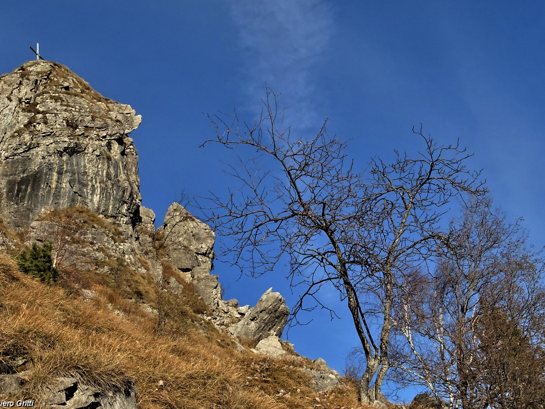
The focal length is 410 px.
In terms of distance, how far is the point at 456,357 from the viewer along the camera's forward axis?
39.6ft

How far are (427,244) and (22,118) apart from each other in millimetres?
29369

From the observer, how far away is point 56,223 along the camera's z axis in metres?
23.9

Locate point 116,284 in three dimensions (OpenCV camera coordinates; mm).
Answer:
(-8237, 4223, 21563)

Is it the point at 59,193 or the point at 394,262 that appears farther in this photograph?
the point at 59,193

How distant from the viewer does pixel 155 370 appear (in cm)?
613

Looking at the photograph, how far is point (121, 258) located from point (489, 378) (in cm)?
2024

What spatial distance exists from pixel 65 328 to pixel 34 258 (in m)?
6.58

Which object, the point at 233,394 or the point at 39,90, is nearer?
the point at 233,394

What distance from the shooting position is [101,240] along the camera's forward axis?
80.3 feet

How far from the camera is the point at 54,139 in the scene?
27.7m

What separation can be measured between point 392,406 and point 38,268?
9.64 metres

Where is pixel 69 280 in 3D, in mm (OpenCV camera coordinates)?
(-6952, 2608, 13911)

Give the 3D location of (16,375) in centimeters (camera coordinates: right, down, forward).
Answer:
(-285, 190, 451)

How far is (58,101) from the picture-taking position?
30.2 meters

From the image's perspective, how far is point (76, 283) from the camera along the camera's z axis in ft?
52.1

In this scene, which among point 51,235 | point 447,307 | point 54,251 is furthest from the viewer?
point 51,235

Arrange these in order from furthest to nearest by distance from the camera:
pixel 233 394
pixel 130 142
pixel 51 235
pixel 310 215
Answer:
pixel 130 142 → pixel 51 235 → pixel 310 215 → pixel 233 394

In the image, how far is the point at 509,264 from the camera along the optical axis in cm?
1456

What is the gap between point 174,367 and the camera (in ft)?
21.1

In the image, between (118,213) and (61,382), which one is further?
(118,213)

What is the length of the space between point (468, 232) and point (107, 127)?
25.7m

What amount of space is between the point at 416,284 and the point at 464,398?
5.78 meters
